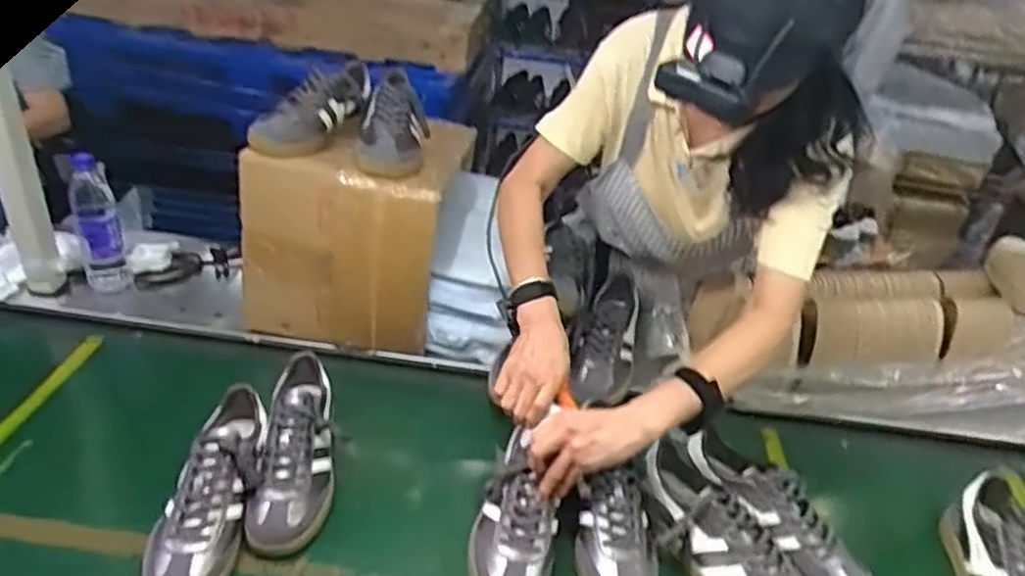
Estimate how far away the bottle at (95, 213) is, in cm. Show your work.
Endpoints: (79, 151), (112, 293)
Physical size: about 22.1 cm
Apparent size = sqrt((112 - 79)^2 + (293 - 151)^2) = 146 px
Focal length: about 720 px
Distance from the camera = focal length * physical size / apparent size = 720 * 22.1 / 146 = 109.0 cm
